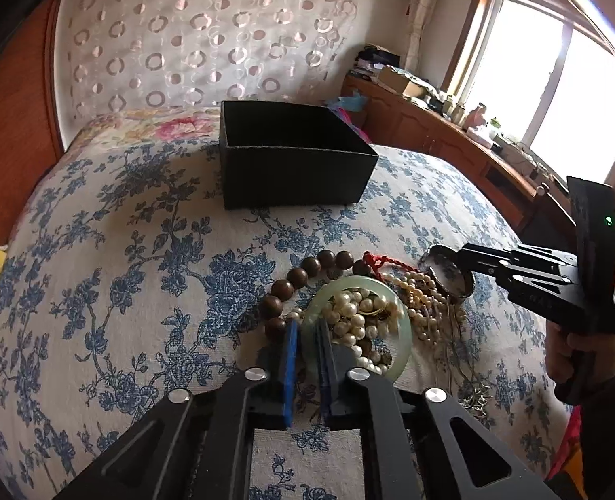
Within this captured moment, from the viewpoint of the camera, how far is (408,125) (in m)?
1.431

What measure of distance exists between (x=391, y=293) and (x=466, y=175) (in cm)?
137.6

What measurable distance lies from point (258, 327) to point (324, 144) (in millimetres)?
225

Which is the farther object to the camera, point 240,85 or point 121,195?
point 240,85

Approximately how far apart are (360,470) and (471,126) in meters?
1.732

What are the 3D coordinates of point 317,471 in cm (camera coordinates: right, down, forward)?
(0.5, 11.2, 8.9)

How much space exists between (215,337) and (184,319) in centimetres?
2.2

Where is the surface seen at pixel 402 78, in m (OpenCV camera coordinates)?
(0.668, -1.228, 1.360)

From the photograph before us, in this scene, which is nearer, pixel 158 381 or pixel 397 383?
pixel 158 381

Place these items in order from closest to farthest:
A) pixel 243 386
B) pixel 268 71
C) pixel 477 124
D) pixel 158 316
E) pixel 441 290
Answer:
pixel 243 386, pixel 158 316, pixel 441 290, pixel 477 124, pixel 268 71

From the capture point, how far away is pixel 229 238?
0.177 m

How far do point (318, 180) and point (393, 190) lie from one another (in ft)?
0.409

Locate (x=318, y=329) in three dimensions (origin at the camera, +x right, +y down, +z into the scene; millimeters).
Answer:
(5, 35, 107)

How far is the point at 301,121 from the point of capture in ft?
0.888

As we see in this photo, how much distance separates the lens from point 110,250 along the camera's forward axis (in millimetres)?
144

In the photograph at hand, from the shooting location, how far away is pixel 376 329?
12.8cm

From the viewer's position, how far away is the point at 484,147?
107.7 centimetres

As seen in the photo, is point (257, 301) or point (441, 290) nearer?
point (257, 301)

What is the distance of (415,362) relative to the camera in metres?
0.142

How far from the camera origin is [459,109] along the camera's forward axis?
4.207 ft

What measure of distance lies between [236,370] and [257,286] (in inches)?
2.20

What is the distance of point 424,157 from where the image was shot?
0.404 metres

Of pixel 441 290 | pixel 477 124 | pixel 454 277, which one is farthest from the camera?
pixel 477 124
